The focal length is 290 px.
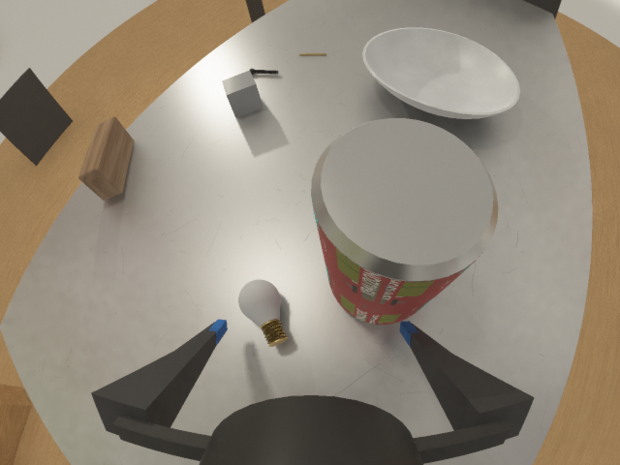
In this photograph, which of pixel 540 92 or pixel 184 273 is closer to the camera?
pixel 184 273

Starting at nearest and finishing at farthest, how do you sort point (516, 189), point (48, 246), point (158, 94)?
point (516, 189) → point (48, 246) → point (158, 94)

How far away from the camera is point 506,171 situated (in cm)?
22.2

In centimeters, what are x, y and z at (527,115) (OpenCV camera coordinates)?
(24.9, -13.4, 25.1)

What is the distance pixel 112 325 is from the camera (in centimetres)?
20.3

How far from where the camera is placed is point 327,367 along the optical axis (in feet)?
0.575

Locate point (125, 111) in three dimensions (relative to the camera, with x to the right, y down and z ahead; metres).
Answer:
(-1.289, -0.842, 1.637)

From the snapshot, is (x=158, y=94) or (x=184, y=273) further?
(x=158, y=94)

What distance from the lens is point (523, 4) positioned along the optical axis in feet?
1.387

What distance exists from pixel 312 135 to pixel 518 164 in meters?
0.203

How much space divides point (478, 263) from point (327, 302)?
11.5 centimetres

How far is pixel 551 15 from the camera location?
1.316ft

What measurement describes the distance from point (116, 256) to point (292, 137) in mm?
202

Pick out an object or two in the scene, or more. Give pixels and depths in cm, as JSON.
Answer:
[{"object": "block", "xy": [107, 159], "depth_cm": 24.2}, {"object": "bowl", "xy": [441, 73], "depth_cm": 28.6}, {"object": "cube", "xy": [242, 94], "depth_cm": 26.8}, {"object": "bolt", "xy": [263, 72], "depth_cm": 31.7}, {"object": "can", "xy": [399, 215], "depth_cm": 9.5}, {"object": "bulb", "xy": [263, 309], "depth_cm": 17.3}]

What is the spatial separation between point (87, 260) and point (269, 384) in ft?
0.724

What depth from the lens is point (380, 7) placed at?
394 millimetres

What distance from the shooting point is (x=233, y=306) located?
0.659ft

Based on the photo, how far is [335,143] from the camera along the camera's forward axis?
0.112 m
